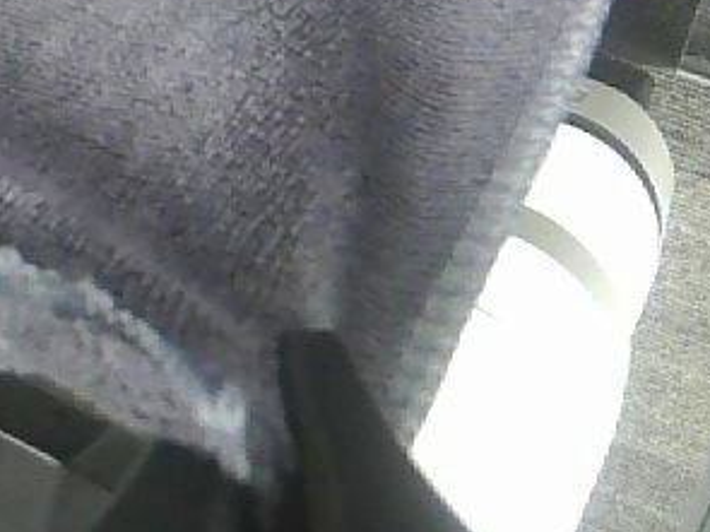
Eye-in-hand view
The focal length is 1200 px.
**Is point (660, 427) at a shallower depth than point (590, 393)? Write 1 for yes and 0 for no.**
0

**Compared with point (559, 328), is point (164, 480) farther from the camera? Write 1 for yes and 0 for no.**
0

**Q: distance between point (590, 393) and point (559, 328), in millimetres?**
31 mm

**Depth reading at point (37, 444), in millimetres?**
383 mm

**quick q: point (222, 412) under 200 mm from the cam? Write 1 for yes and 0 for no.**
1

**Depth to point (63, 434), please. (in millimetres)**
388 mm

